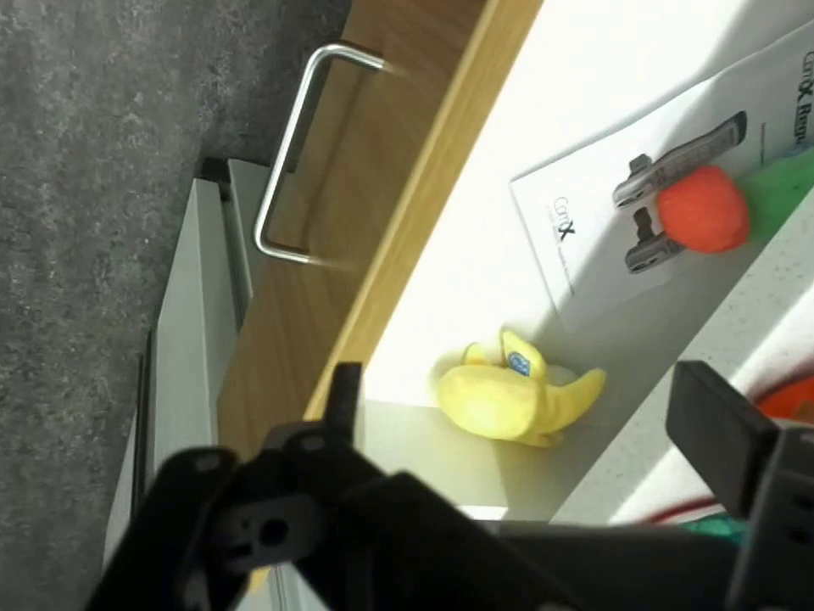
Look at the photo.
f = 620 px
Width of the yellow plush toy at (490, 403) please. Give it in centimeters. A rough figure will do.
10 cm.
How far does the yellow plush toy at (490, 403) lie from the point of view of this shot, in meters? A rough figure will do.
0.43 m.
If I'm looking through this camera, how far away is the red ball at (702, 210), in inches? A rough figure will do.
16 in.
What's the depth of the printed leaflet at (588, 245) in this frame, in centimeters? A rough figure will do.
43 cm.
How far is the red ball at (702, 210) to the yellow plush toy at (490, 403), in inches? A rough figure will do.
7 in.
